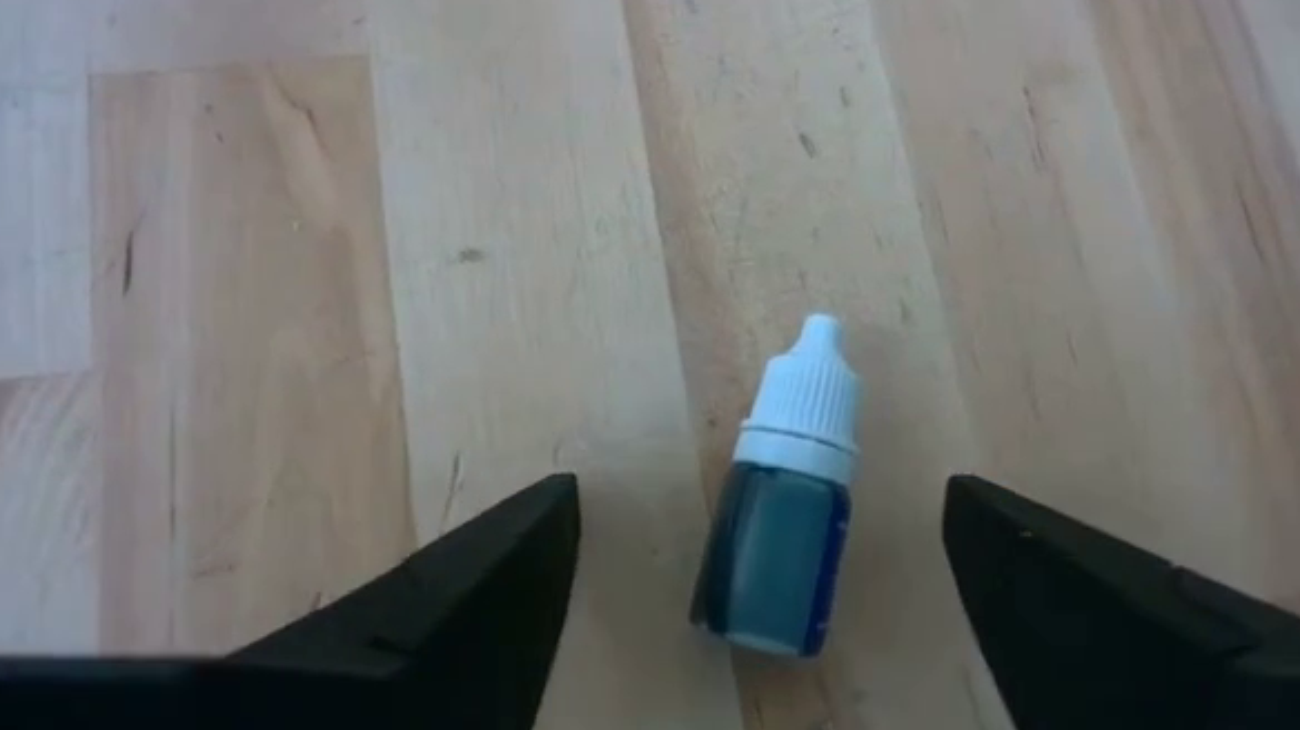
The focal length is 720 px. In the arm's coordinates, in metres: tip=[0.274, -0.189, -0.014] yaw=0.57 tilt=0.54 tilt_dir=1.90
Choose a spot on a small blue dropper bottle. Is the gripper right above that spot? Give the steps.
Small blue dropper bottle: at (780, 526)
Going straight down, the gripper lands at: (767, 502)
Offset right in the picture: about -0.002 m
Offset up in the picture: about -0.003 m
Picture right, in the arm's axes = (cos(yaw), sin(yaw)) = (cos(0.57), sin(0.57)) = (0.842, 0.540)
Picture up, in the arm's axes = (-sin(yaw), cos(yaw)) = (-0.540, 0.842)
Move = offset right * picture right + offset up * picture up = -0.002 * (0.842, 0.540) + (-0.003) * (-0.540, 0.842) = (0.000, -0.004) m
Goal = tip + move = (0.274, -0.189) + (0.000, -0.004) = (0.274, -0.193) m
Distance to move = sqrt(0.000^2 + (-0.004)^2) = 0.004 m
Lined up (within 0.02 m)? 0.004 < 0.02, so yes
